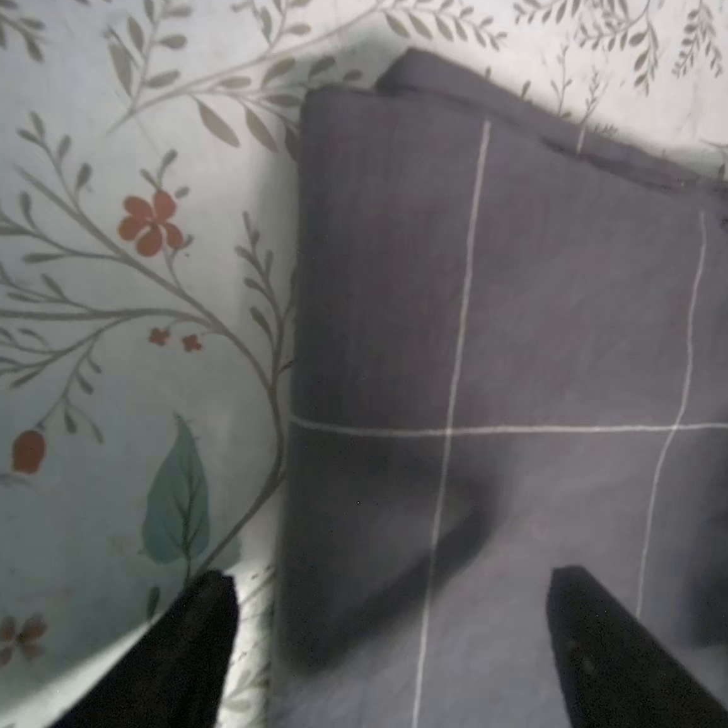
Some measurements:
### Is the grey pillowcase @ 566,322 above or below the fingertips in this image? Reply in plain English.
In the image, the grey pillowcase @ 566,322 is above the fingertips.

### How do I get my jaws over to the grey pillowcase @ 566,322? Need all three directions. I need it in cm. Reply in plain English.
Looks like 5.1 cm to the right, 4.0 cm up and 4.8 cm forward.

